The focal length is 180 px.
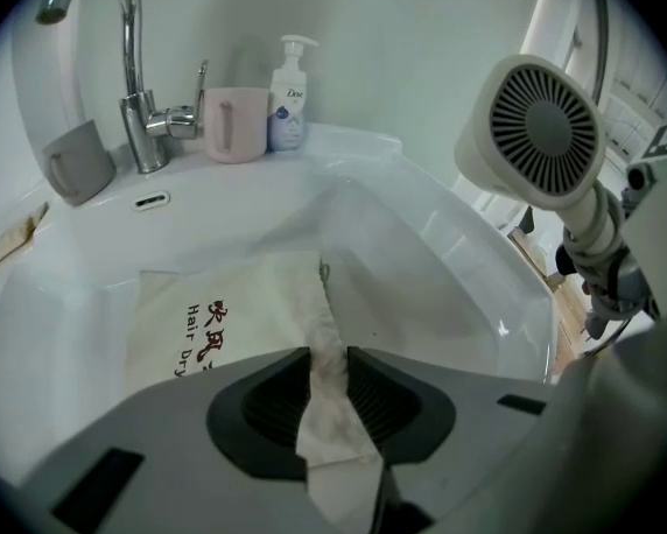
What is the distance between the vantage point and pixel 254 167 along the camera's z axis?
0.666ft

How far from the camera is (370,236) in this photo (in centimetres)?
25.8

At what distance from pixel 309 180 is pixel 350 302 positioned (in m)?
0.196

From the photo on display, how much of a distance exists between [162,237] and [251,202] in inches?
5.54

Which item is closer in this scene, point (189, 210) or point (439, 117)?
point (189, 210)

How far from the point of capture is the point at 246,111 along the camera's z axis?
0.147 metres

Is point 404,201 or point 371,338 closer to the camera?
point 371,338

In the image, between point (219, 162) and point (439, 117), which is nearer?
point (219, 162)

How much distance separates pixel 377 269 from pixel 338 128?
0.997ft

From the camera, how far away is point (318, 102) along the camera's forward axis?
0.312 m

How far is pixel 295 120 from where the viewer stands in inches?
8.16

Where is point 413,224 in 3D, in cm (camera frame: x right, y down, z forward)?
(11.0, -5.8, 22.6)

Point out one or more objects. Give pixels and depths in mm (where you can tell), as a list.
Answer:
- pink cup (238, 123): 151 mm
- soap bottle (290, 85)
- cloth bag (229, 307)

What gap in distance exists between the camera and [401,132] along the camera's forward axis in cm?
47.5

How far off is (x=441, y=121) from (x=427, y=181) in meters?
0.484

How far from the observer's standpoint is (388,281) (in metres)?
0.240

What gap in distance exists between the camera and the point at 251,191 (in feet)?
0.724

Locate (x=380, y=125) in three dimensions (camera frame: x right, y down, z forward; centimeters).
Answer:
(14.2, -41.5, 42.3)
